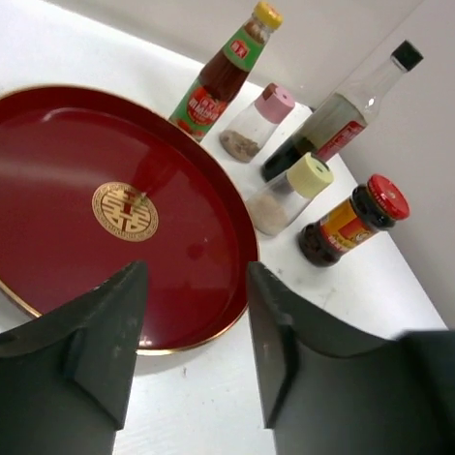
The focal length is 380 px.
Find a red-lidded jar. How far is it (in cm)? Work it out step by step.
Location: (376, 203)
Edge pixels: (303, 252), (399, 190)
Size in the image = √((399 - 303)² + (252 - 190)²) = 114 px
Physical size ≈ 14.3 cm
Depth = focal length · physical size / size in the image = 380 · 14.3 / 114 = 47.7 cm
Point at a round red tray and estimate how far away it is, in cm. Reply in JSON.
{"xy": [55, 165], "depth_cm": 35.9}
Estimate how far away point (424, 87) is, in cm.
75.3
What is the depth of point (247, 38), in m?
0.41
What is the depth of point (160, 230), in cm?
38.9
